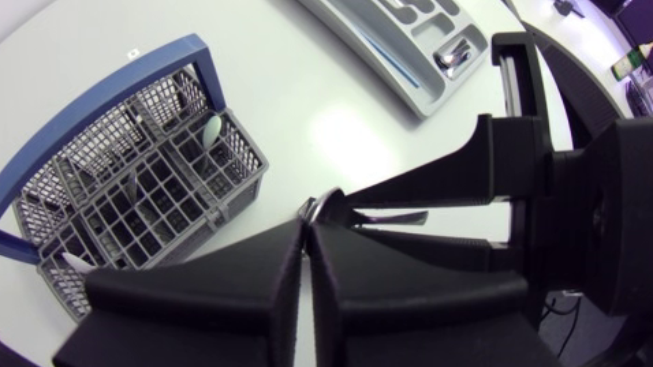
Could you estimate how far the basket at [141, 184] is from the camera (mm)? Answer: Roughly 216 mm from the viewpoint.
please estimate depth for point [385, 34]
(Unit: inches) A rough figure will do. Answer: Around 18 in.
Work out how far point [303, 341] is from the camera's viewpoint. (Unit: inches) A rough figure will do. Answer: Around 13 in.
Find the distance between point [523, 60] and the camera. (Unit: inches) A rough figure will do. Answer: Roughly 4 in.
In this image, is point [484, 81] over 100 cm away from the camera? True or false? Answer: false
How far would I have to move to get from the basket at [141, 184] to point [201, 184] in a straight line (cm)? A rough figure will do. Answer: Just about 5 cm.
